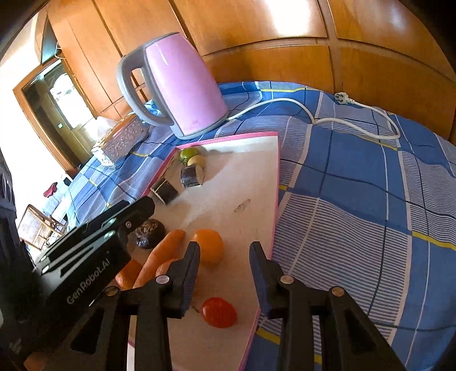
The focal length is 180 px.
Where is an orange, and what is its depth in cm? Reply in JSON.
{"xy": [209, 241], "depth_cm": 16.5}
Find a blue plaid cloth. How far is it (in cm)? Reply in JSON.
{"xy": [366, 222], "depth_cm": 14.6}
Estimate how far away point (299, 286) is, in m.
0.071
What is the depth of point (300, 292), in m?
0.067
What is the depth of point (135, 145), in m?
0.486
